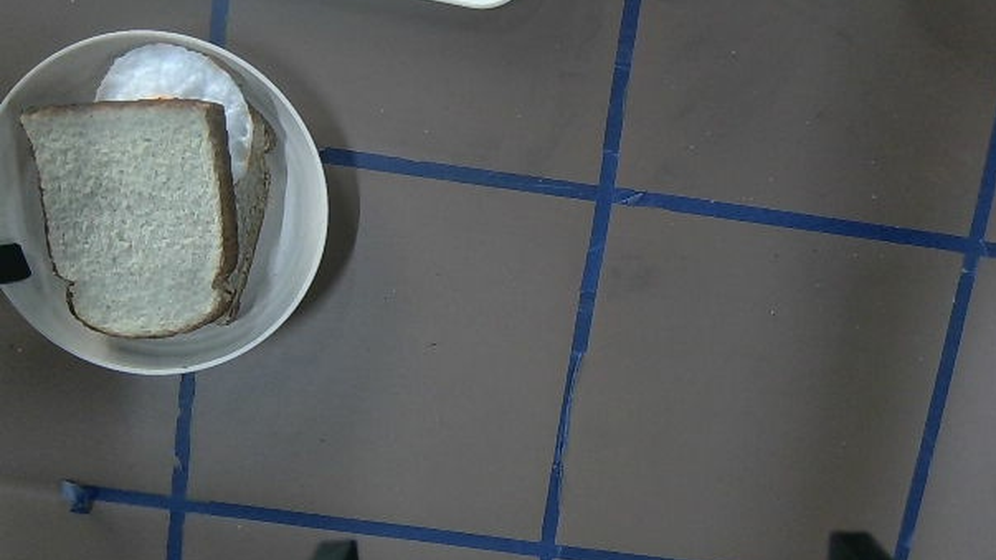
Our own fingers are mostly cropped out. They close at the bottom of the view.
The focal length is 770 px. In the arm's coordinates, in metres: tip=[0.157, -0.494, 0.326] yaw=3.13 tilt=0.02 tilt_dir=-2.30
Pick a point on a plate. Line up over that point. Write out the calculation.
Plate: pixel (301, 210)
Going straight down, the gripper lands at: (544, 318)
Offset right in the image ≈ -0.146 m
Offset up in the image ≈ 0.072 m
Image right, in the arm's axes = (cos(yaw), sin(yaw)) = (cos(3.13), sin(3.13)) = (-1.000, 0.012)
Image up, in the arm's axes = (-sin(yaw), cos(yaw)) = (-0.012, -1.000)
Move = offset right × image right + offset up × image up = -0.146 × (-1.000, 0.012) + 0.072 × (-0.012, -1.000) = (0.145, -0.074) m
Goal = tip + move = (0.157, -0.494) + (0.145, -0.074) = (0.302, -0.568) m
Length of the move = √(0.145² + (-0.074)²) = 0.163 m
Lined up before the move (within 0.02 m)? 0.163 ≥ 0.02, so no
